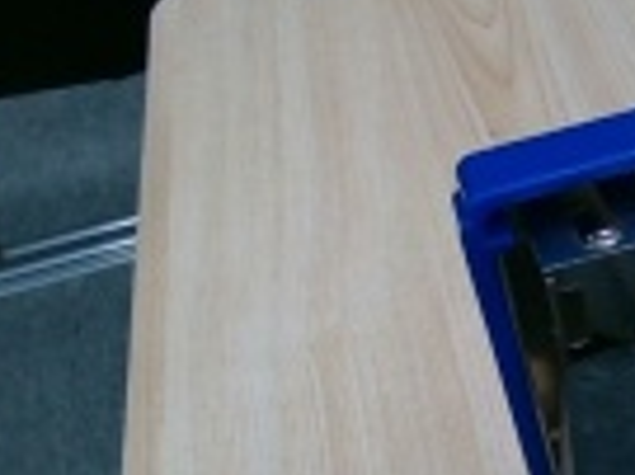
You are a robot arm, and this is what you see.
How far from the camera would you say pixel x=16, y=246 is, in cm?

about 150.1 cm

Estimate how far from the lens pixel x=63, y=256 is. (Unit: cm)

about 146.5 cm

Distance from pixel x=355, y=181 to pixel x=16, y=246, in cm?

about 123.5 cm

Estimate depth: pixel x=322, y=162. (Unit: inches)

about 13.6 in

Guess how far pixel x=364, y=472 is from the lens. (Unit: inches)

about 9.7 in

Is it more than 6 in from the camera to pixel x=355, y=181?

yes

